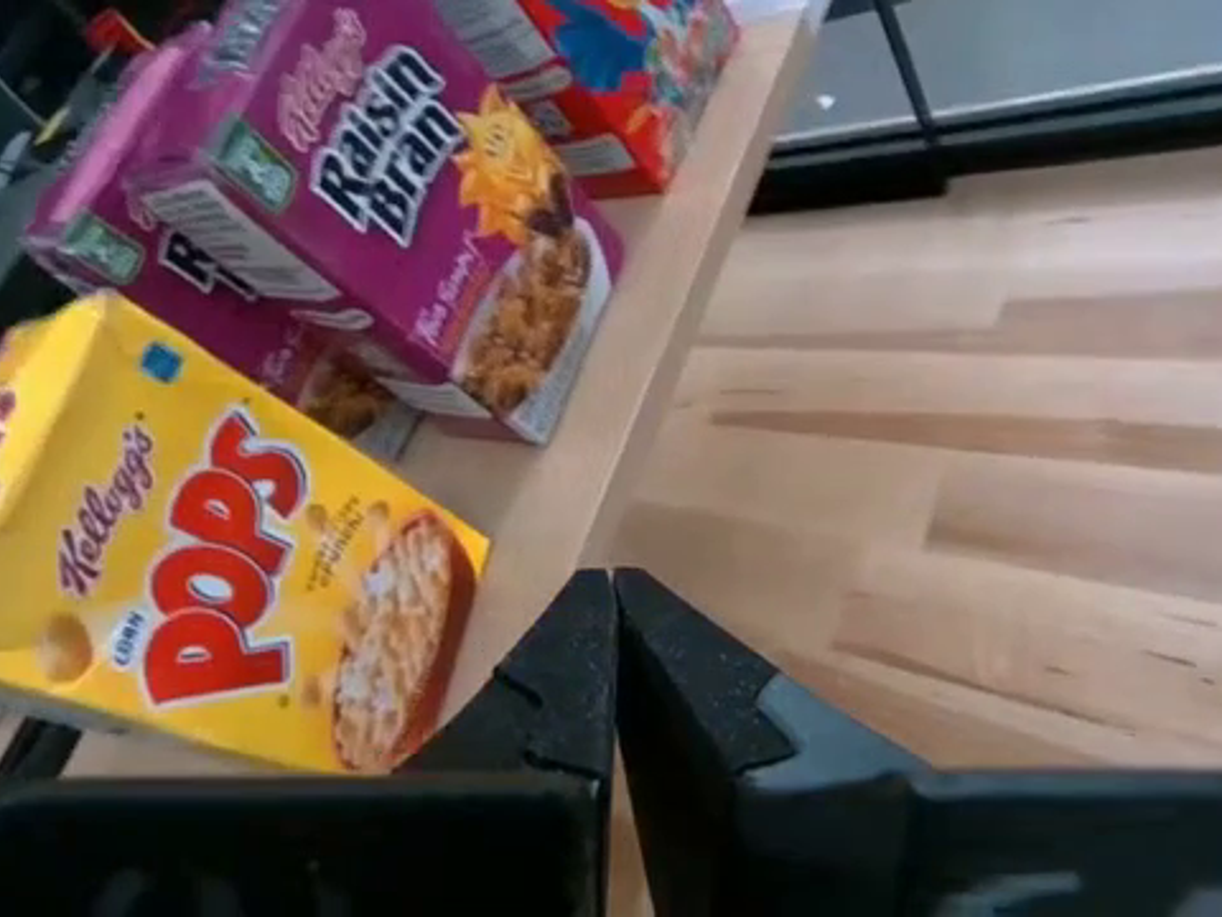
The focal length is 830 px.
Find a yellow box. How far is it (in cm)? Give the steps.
Pixel: (159, 564)
Opposite edges: (106, 720), (292, 410)
Apparent size = √((292 − 106)² + (720 − 410)²) = 362 px
Real size ≈ 7.3 cm
Distance from the camera = focal length × real size / apparent size = 830 × 7.3 / 362 = 16.7 cm
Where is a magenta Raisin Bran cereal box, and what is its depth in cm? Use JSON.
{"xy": [98, 240], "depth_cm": 20.6}
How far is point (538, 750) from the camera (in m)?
0.061
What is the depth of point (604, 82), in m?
0.239
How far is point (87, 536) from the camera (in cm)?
15.1
